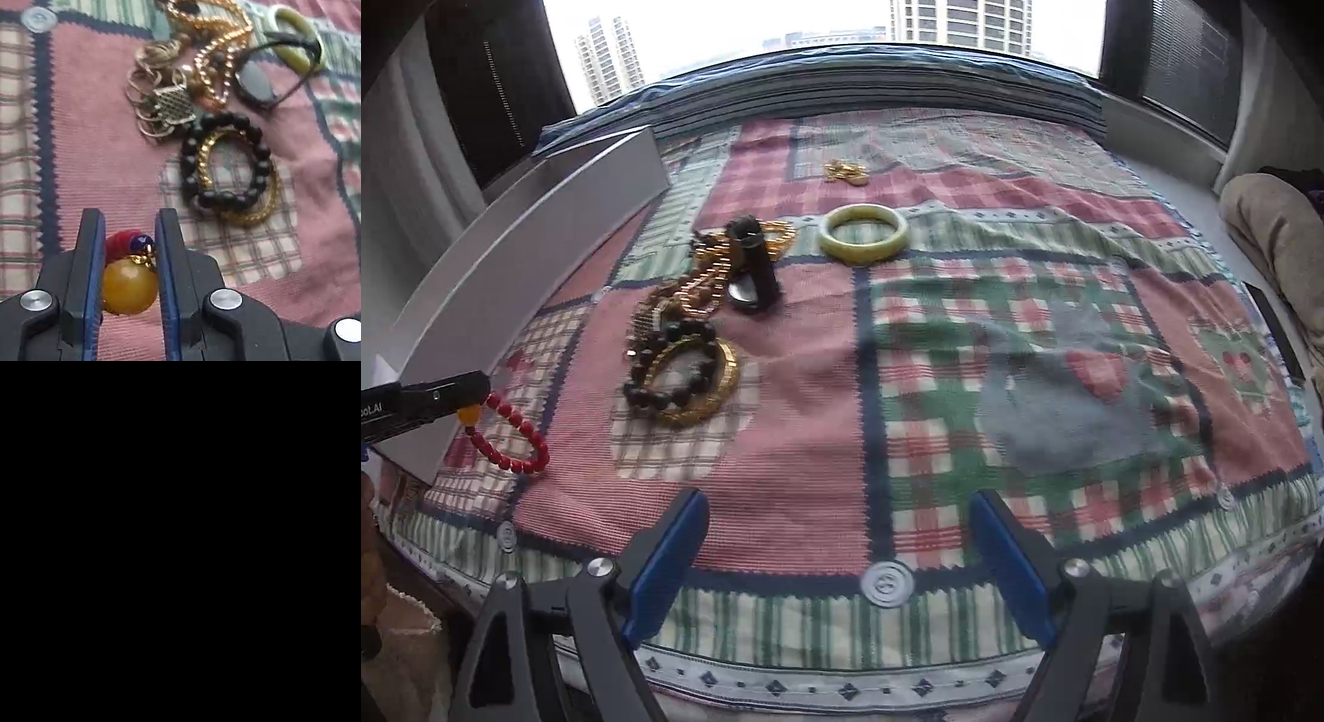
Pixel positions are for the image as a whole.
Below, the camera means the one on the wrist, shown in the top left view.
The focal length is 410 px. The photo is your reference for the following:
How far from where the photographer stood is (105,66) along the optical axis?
254 millimetres

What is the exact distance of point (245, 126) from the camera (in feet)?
0.92

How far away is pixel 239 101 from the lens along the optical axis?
30.6 cm

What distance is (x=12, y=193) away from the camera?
194mm

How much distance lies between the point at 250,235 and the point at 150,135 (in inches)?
3.62

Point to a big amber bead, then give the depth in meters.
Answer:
(127,286), 0.109 meters

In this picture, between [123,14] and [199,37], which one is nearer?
[123,14]

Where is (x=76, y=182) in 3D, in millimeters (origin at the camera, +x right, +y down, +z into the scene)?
(-56, 2, 216)

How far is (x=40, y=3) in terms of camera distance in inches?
9.64

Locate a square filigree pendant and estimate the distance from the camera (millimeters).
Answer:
[170,98], 257 millimeters

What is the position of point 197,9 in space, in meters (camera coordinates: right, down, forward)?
(0.016, -0.133, 0.301)

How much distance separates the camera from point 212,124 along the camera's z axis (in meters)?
0.27

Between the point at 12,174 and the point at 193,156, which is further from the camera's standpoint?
the point at 193,156

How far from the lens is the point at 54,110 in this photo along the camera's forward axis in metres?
0.22

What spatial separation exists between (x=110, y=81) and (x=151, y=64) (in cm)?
3.3

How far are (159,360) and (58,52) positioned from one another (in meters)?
0.19

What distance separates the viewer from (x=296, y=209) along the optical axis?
0.968ft

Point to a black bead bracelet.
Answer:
(226, 159)

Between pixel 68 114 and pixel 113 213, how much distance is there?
63 millimetres

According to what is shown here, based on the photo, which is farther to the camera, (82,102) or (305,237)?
(305,237)
